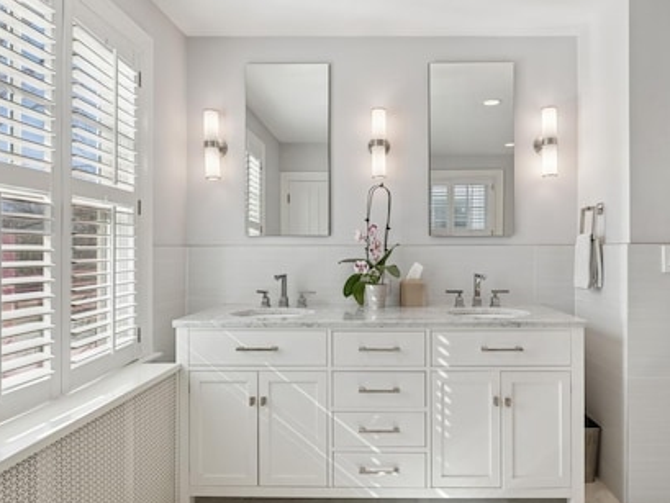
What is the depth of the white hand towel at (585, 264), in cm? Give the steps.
Edges: (584, 233), (584, 289)
Real size ≈ 28.8 cm
Size in pixels = 289 - 233 = 56 px
Focal length ≈ 540 px
Depth = focal length * real size / size in pixels = 540 * 28.8 / 56 = 277.7 cm
